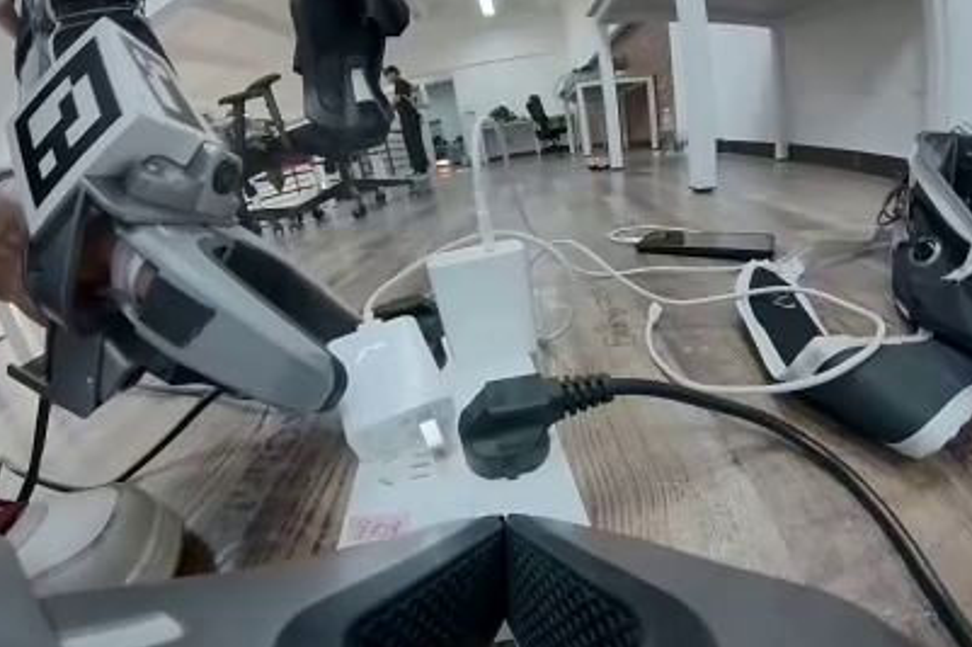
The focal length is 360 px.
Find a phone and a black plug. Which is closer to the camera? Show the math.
Phone: at (662, 241), depth ≈ 43.9 cm
Black plug: at (505, 425), depth ≈ 12.8 cm
Comparison: 12.8 < 43.9
Answer: black plug
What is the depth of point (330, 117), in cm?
133.1
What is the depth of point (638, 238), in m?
0.485
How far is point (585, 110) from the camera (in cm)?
331.4
